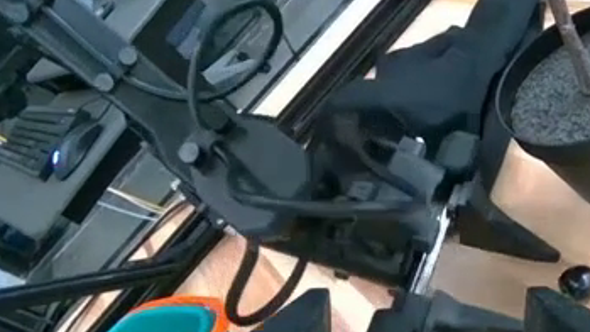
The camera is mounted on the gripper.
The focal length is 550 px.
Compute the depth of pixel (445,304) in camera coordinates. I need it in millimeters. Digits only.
303
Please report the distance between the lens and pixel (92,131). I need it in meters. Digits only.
1.105
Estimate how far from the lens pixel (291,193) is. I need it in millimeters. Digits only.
304
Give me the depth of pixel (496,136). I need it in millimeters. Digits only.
458
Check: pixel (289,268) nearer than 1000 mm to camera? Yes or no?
yes
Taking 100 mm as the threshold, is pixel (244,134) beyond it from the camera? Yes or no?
yes
